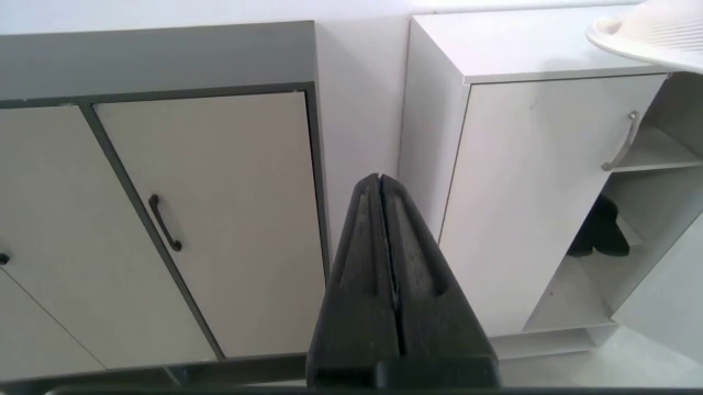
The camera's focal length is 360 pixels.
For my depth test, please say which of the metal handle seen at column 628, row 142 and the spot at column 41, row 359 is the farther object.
the spot at column 41, row 359
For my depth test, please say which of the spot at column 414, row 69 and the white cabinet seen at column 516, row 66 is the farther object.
the spot at column 414, row 69
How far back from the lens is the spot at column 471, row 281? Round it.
69 centimeters
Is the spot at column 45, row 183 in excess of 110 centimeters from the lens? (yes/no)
no
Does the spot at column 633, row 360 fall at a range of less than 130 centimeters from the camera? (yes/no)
yes
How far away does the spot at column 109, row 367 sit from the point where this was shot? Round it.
78 centimeters
